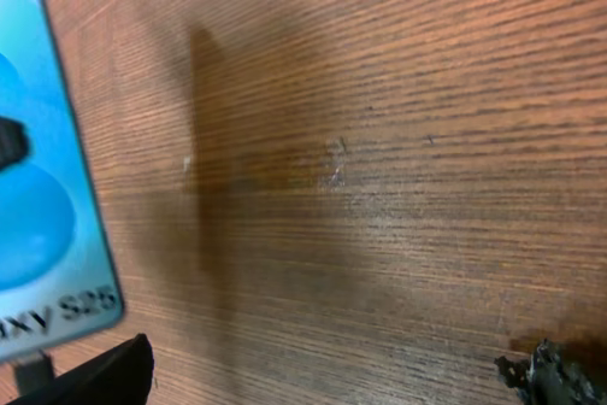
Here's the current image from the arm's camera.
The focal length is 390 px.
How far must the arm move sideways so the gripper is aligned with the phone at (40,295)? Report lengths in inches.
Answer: 4.2 in left
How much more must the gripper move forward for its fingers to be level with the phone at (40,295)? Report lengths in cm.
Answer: ~4.1 cm
